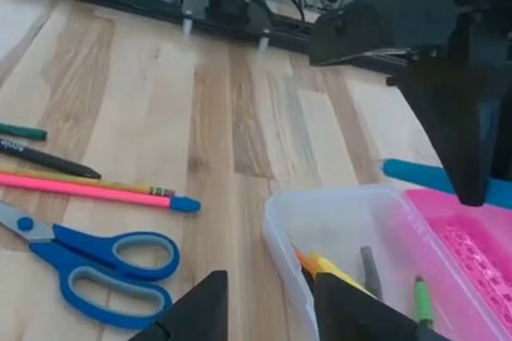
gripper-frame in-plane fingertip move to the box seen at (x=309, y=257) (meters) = 0.047 to the right, 0.085 down
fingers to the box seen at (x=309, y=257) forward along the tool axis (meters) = 0.188
